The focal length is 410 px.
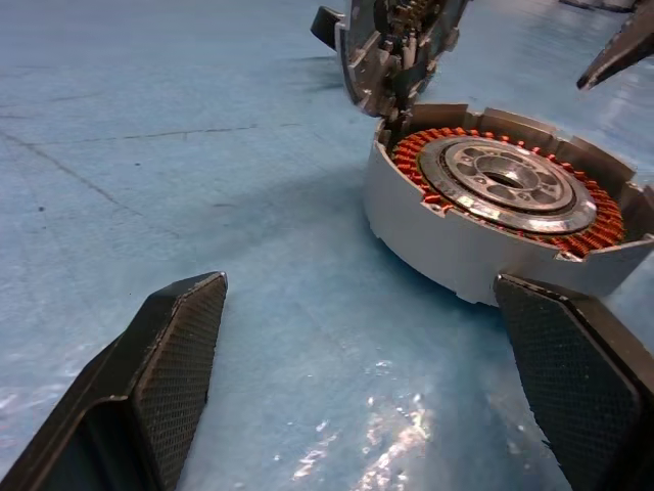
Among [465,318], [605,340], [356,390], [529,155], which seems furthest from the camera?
[529,155]

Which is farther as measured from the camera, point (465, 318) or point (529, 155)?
point (529, 155)

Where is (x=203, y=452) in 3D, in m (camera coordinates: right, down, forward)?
(-0.025, 0.041, 0.081)

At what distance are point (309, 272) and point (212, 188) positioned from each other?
0.174ft

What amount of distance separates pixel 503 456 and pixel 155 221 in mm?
117

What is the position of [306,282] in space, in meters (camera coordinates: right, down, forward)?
(-0.006, 0.010, 0.121)

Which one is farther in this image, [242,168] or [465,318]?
[242,168]

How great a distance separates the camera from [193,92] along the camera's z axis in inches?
8.32

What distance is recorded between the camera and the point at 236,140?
180 millimetres

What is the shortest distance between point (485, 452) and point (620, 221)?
86mm

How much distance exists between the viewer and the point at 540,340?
0.270ft

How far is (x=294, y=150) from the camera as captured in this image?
0.596 feet

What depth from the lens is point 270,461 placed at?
8.2 centimetres

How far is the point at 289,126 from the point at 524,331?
5.90 inches

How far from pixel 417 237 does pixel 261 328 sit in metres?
0.05

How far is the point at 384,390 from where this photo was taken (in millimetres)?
98

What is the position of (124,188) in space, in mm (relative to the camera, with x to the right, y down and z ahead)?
(-70, -21, 140)

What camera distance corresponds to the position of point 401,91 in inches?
5.46

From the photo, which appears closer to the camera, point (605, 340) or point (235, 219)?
point (605, 340)

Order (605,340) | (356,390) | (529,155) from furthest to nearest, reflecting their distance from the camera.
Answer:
(529,155)
(356,390)
(605,340)

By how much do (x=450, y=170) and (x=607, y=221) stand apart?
5.0 centimetres

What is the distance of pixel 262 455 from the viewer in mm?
82

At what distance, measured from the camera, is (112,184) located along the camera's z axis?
0.14 m
